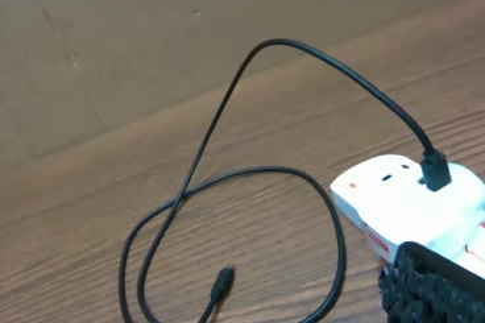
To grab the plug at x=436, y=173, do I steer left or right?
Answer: right
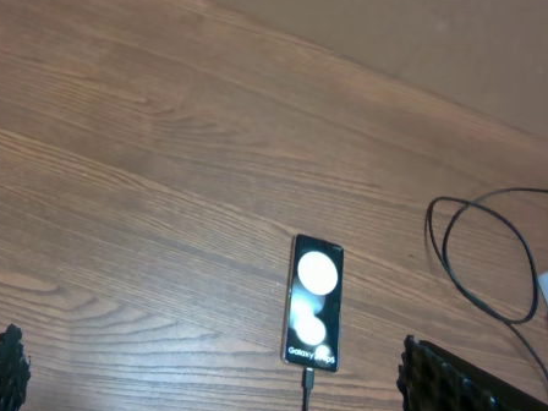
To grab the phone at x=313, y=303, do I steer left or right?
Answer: right
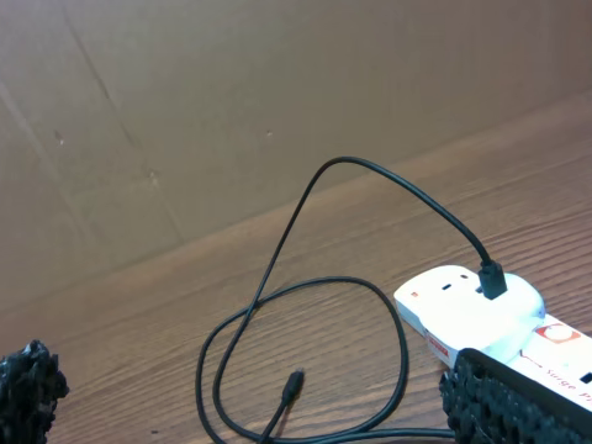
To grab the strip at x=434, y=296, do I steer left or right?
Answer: right
